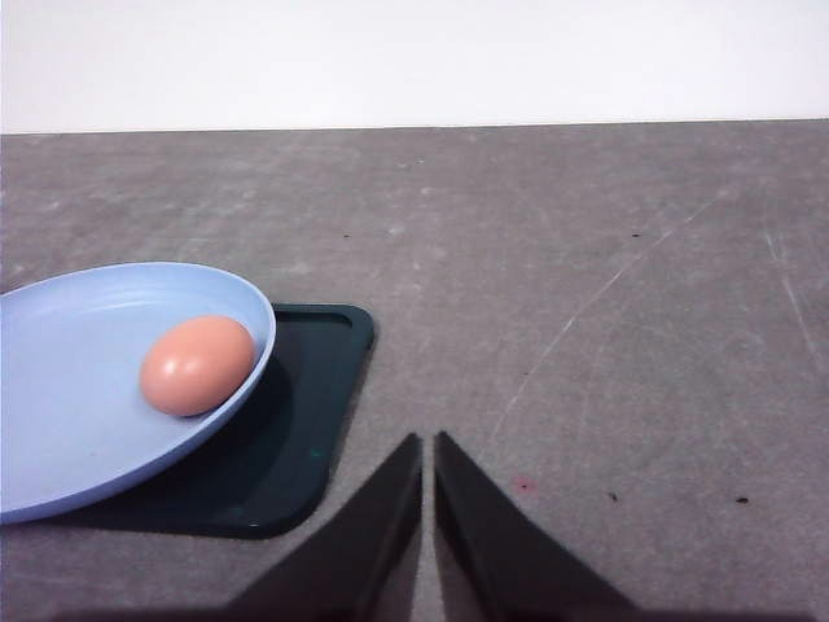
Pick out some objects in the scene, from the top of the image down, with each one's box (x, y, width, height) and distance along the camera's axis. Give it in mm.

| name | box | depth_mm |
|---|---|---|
| light blue plate | [0, 263, 276, 261] | 293 |
| black tray | [52, 305, 321, 234] | 268 |
| orange egg | [140, 315, 115, 101] | 276 |

